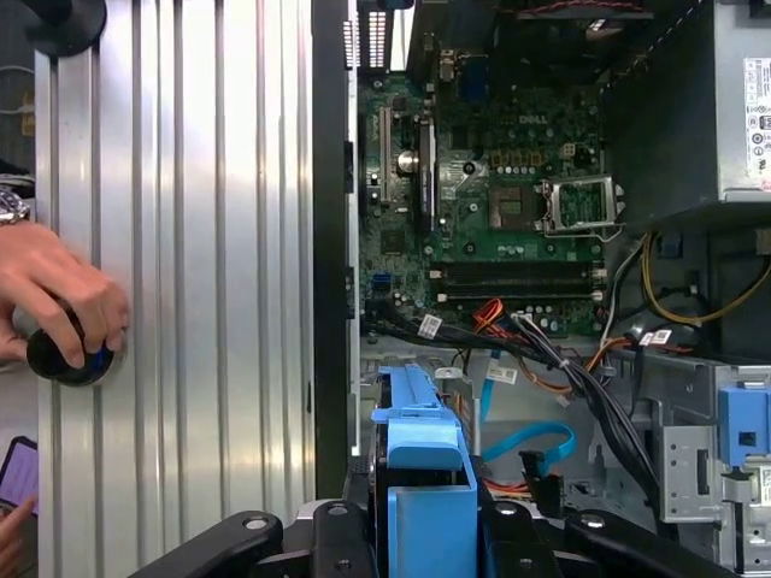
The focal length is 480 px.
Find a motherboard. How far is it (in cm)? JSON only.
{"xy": [461, 163], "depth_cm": 44.6}
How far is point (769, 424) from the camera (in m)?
0.290
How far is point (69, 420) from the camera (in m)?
0.451
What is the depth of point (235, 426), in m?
0.454
